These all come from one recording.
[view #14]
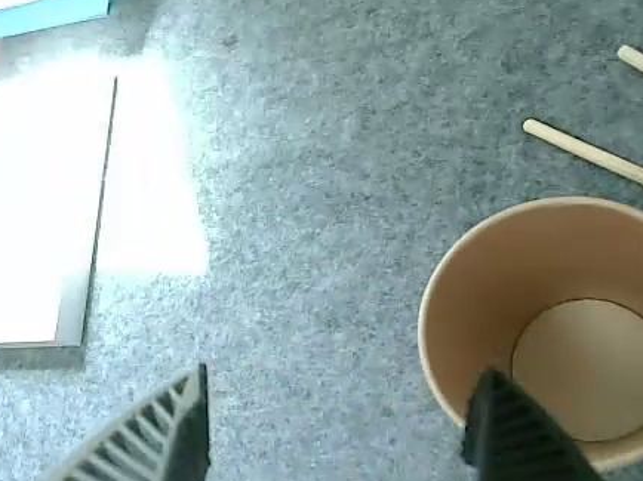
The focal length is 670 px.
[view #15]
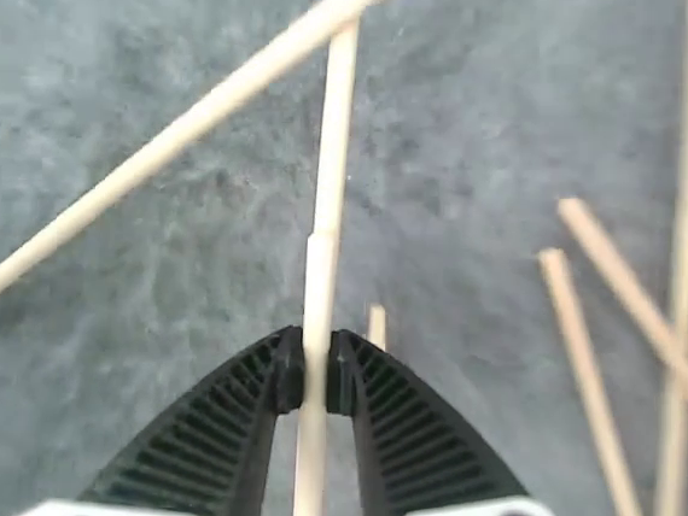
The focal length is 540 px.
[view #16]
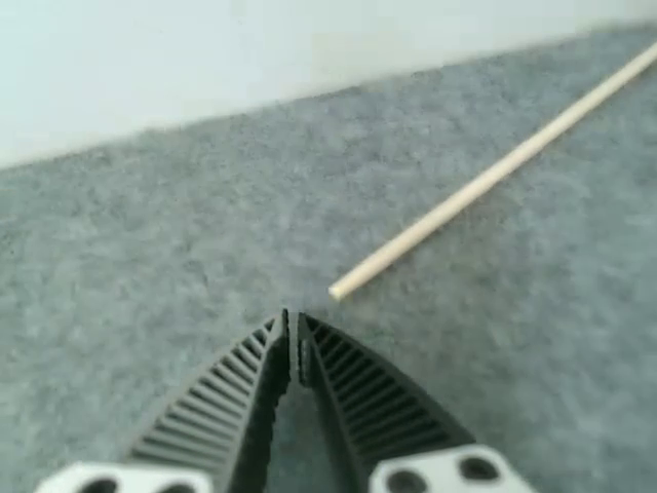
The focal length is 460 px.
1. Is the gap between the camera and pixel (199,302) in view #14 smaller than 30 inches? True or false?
true
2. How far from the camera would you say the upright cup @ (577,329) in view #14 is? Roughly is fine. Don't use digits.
ten inches
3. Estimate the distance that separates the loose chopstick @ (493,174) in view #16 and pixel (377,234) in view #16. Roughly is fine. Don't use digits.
two inches
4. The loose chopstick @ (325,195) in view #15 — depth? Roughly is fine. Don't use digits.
six inches
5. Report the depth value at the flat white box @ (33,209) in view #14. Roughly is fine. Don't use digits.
sixteen inches
